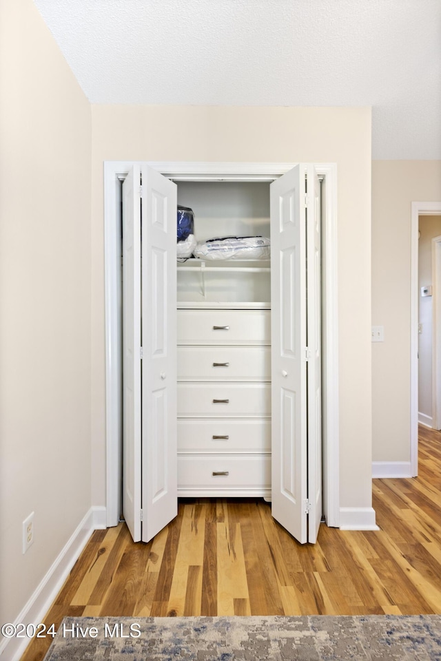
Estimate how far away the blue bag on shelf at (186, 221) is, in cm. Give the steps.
Edge pixels: (178, 205), (178, 242)
Physical size ~ 25.9 cm
Size in the image = 242 - 205 = 37 px
Focal length ~ 400 px
Distance = focal length * physical size / size in the image = 400 * 25.9 / 37 = 280.0 cm
